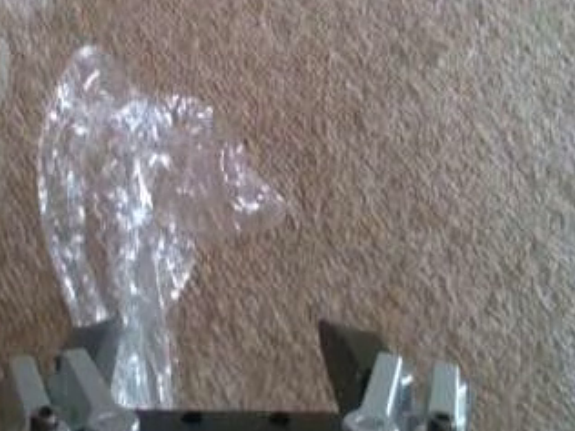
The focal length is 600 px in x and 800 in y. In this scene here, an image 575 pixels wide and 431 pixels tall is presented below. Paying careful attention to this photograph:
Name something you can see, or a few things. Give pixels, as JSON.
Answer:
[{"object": "clear plastic wad", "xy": [139, 197]}]

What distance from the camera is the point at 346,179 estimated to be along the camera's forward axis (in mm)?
306

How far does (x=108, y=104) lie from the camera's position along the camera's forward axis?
0.280 m

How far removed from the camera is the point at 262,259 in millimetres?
281

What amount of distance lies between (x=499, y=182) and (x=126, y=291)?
0.636 feet

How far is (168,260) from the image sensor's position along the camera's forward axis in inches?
10.36

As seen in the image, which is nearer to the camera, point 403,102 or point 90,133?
point 90,133

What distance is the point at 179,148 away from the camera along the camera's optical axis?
0.280m

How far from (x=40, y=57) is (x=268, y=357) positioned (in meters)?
0.170

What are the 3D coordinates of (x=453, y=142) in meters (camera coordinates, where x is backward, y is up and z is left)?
(-0.327, 0.030, -0.085)

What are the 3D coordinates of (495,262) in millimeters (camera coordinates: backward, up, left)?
(-303, -16, -97)

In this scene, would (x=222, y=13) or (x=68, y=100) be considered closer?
(x=68, y=100)

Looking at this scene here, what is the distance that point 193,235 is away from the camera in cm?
27.2

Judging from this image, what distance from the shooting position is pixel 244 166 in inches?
11.43

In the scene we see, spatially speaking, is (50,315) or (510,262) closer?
(50,315)

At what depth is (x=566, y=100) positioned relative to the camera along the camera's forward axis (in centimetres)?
35.2

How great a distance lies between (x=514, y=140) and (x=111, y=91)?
213 mm

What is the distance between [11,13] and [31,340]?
14.9cm
